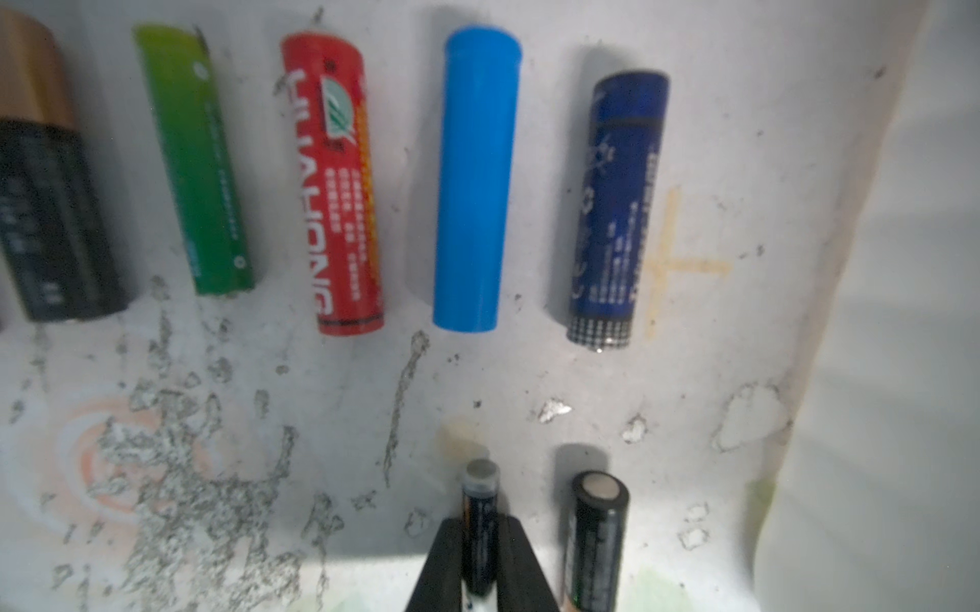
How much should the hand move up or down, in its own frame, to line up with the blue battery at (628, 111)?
up by 92 millimetres
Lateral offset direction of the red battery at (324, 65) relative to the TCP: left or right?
left
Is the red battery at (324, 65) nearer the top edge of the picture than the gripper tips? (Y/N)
Y
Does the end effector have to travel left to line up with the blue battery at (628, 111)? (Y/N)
N
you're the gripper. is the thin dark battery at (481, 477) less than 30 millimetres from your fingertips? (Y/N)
Y
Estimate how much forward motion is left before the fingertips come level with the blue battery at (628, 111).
roughly 7 millimetres
